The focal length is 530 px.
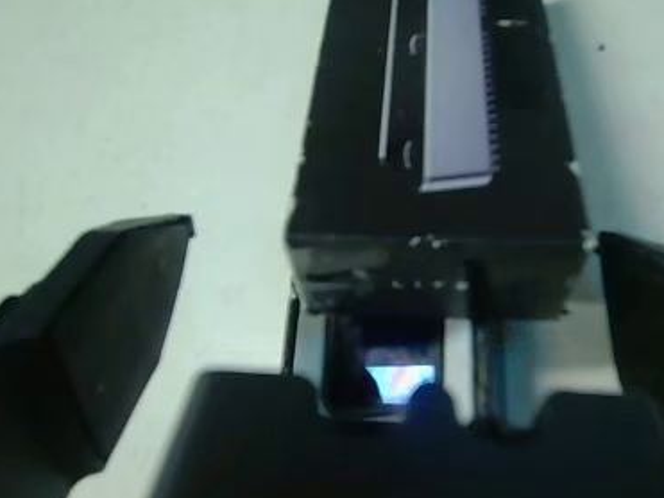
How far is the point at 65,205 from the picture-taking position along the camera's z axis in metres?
0.244

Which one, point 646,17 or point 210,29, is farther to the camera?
point 210,29

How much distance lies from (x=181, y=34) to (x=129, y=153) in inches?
2.64

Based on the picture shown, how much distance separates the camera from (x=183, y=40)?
0.866ft

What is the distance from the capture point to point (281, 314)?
16.7 cm

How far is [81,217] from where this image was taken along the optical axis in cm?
23.5

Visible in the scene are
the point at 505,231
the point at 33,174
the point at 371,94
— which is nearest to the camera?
the point at 505,231

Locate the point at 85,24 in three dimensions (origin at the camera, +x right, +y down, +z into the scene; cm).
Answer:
(-13.4, -12.2, 31.4)

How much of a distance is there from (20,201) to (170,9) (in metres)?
0.118

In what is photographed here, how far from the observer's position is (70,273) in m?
0.088

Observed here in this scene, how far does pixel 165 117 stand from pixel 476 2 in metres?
0.150

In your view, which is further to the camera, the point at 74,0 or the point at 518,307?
the point at 74,0

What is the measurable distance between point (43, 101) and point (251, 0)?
12.4 centimetres

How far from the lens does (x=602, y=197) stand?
13.7 centimetres

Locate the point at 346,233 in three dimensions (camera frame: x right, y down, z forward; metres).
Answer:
(0.003, -0.003, 0.099)

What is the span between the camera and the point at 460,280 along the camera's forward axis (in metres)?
0.102

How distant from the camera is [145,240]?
10.2 centimetres
